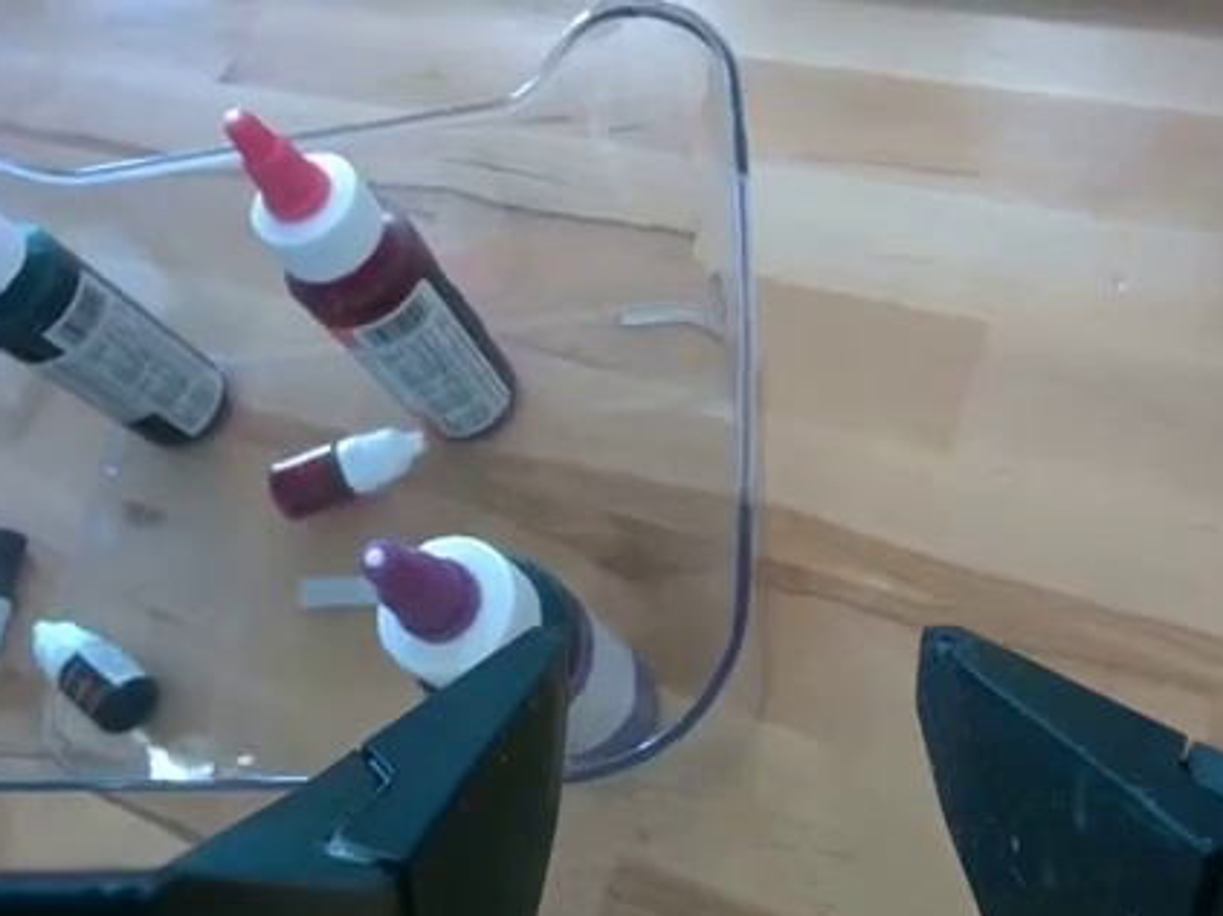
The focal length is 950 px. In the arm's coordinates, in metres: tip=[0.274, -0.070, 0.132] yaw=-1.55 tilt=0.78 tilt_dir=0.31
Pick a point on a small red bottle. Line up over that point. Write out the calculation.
Small red bottle: pixel (346, 462)
Where the gripper would land: (871, 798)
Offset right in the picture: about -0.154 m
Offset up in the picture: about 0.103 m
Picture right, in the arm's axes = (cos(yaw), sin(yaw)) = (cos(-1.55), sin(-1.55)) = (0.021, -1.000)
Picture up, in the arm's axes = (-sin(yaw), cos(yaw)) = (1.000, 0.021)
Move = offset right * picture right + offset up * picture up = -0.154 * (0.021, -1.000) + 0.103 * (1.000, 0.021) = (0.100, 0.156) m
Goal = tip + move = (0.274, -0.070) + (0.100, 0.156) = (0.374, 0.086) m
Distance to move = sqrt(0.100^2 + 0.156^2) = 0.185 m
Lined up before the move (within 0.02 m)? 0.185 >= 0.02, so no
